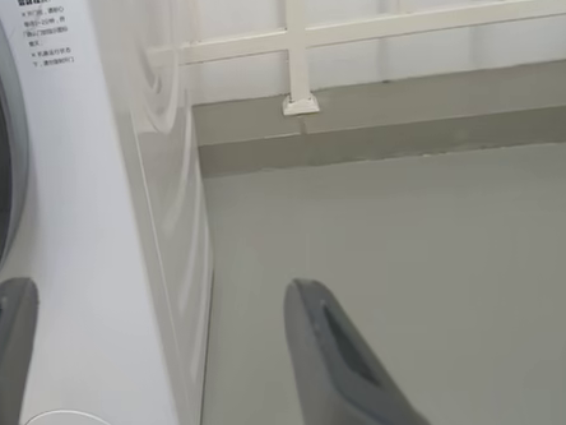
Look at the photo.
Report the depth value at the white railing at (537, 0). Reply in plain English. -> From the lens, the white railing at (537, 0) is about 124.2 centimetres away.
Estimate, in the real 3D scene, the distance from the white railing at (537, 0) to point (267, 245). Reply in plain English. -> The vector from the white railing at (537, 0) to point (267, 245) has a length of 68.1 centimetres.
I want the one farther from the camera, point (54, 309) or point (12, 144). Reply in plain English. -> Given point (54, 309) and point (12, 144), the farther one from the lens is point (54, 309).
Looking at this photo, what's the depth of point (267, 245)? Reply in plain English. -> Seen from the camera, point (267, 245) lies at a depth of 102.7 centimetres.
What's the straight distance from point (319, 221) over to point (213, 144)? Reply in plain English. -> Taking depth into account, point (319, 221) and point (213, 144) are 25.3 centimetres apart.
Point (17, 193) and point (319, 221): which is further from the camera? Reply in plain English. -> Looking at point (17, 193) and point (319, 221), the one further back is point (319, 221).
